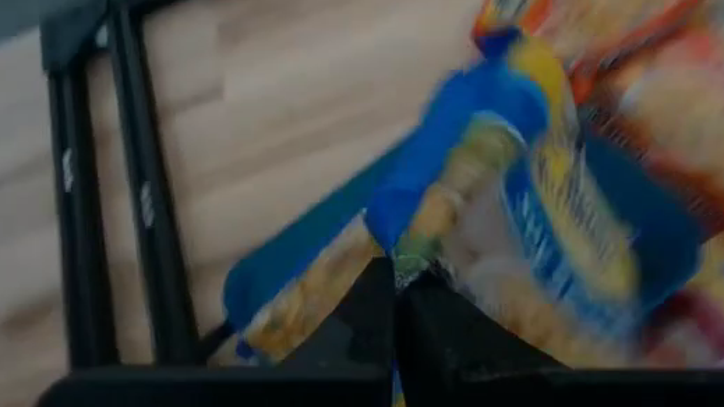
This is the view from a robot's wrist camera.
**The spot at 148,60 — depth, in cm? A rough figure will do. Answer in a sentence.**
From where the picture was taken, the spot at 148,60 is about 35 centimetres away.

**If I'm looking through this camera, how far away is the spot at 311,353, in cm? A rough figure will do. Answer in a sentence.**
The range from the camera to the spot at 311,353 is 6 centimetres.

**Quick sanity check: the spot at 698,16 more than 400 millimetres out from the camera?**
No.

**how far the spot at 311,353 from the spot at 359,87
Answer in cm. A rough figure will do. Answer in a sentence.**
Going straight from the spot at 311,353 to the spot at 359,87 covers 27 centimetres.

